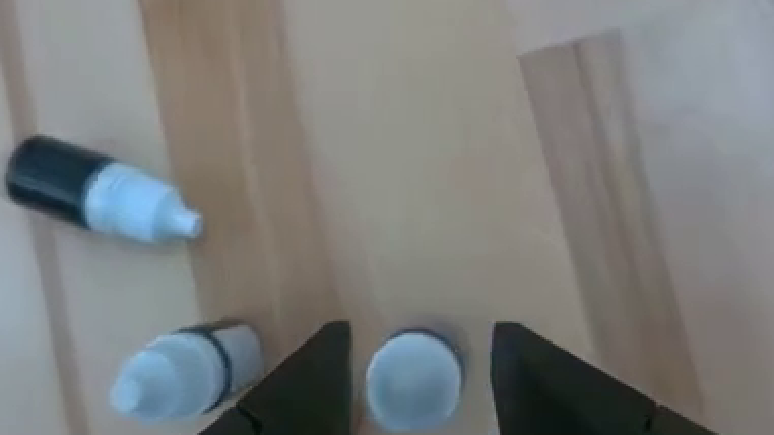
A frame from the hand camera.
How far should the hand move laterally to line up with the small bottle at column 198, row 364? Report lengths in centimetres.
4.3 cm left
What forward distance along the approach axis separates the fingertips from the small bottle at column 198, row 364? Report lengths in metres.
0.020 m
